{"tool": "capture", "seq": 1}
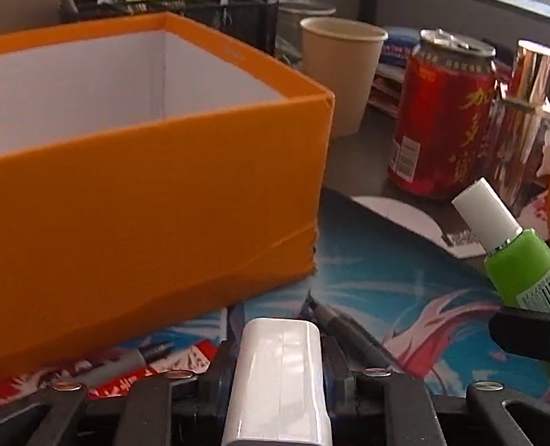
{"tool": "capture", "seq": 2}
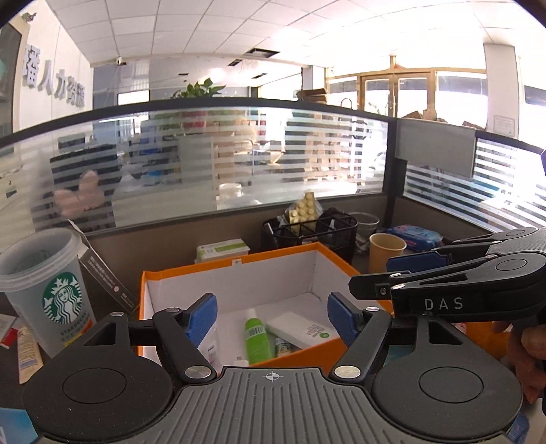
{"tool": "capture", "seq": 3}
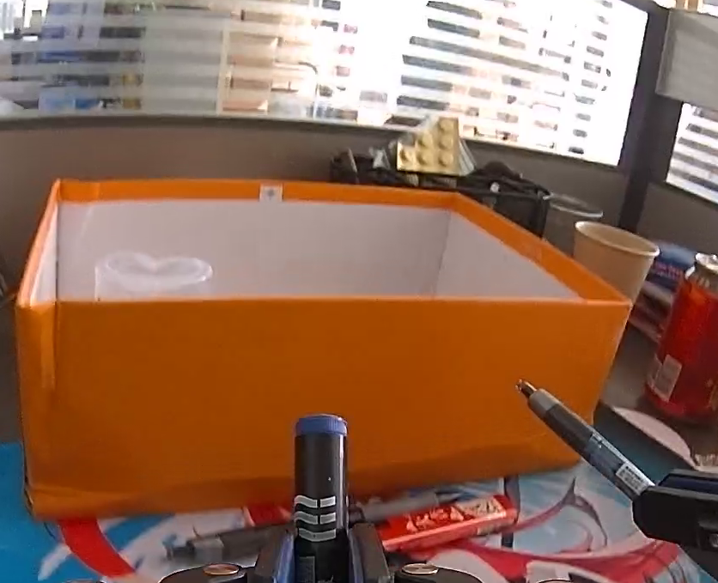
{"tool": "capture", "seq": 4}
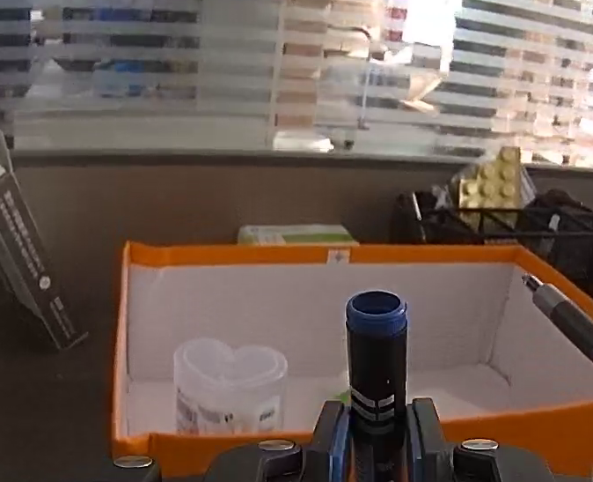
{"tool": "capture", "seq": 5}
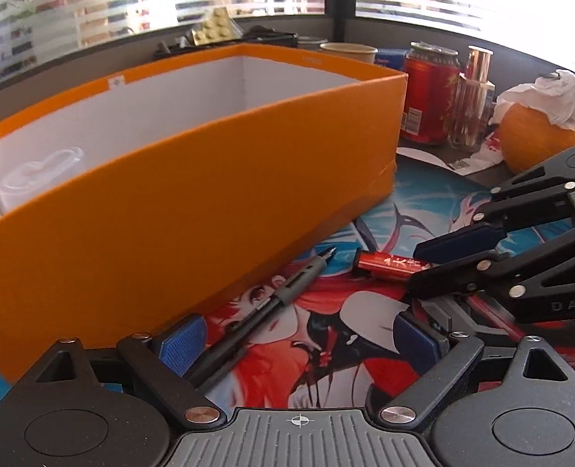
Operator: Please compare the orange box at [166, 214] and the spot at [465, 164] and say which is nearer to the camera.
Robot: The orange box at [166, 214], it seems.
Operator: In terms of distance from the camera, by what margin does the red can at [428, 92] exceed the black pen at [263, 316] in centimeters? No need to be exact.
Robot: Close to 14 centimeters.
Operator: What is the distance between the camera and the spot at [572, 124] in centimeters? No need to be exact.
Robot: Roughly 22 centimeters.
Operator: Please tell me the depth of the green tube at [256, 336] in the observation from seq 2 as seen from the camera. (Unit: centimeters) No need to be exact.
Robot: 34 centimeters from the camera.
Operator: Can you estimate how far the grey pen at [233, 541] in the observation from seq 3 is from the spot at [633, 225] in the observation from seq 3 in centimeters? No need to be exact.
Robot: About 69 centimeters apart.
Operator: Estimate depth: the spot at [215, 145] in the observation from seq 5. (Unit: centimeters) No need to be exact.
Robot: Roughly 13 centimeters.
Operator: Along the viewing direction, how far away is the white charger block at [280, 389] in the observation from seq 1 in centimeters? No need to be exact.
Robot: 11 centimeters from the camera.
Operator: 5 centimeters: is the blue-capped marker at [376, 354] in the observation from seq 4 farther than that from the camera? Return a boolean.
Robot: true
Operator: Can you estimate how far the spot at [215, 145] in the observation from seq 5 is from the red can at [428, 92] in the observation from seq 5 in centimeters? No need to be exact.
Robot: Around 28 centimeters, point to point.
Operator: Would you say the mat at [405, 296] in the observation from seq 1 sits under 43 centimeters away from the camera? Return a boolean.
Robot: true
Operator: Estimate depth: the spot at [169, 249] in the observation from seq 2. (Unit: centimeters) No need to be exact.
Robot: I'd estimate 46 centimeters.
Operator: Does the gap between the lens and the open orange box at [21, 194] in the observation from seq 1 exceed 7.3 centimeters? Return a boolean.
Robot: true
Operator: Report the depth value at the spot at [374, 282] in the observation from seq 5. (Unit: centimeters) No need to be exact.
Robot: Around 20 centimeters.
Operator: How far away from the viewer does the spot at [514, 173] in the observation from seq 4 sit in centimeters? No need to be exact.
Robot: Approximately 61 centimeters.
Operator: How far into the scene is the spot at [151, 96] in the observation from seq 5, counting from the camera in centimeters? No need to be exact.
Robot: Roughly 28 centimeters.
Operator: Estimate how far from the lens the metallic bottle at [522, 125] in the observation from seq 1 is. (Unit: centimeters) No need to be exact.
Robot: The depth is 32 centimeters.
